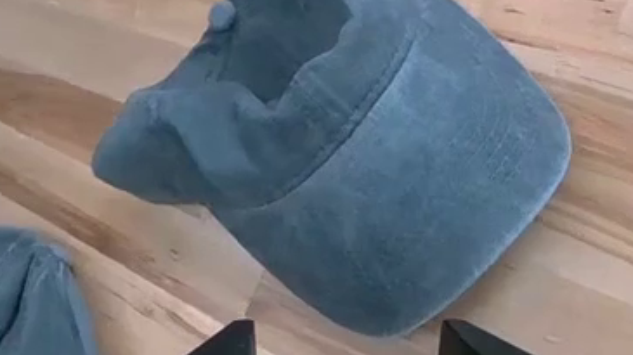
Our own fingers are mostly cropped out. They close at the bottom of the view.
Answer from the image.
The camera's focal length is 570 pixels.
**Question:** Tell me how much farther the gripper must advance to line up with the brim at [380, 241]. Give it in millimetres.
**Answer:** Approximately 114 mm

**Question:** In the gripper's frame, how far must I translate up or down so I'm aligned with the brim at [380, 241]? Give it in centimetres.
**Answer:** Down 2.1 cm

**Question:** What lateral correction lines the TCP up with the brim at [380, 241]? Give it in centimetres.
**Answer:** Right 1.9 cm

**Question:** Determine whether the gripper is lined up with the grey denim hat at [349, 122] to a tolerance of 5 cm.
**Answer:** Yes

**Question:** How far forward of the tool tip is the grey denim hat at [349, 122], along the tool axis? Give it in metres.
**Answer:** Approximately 0.131 m

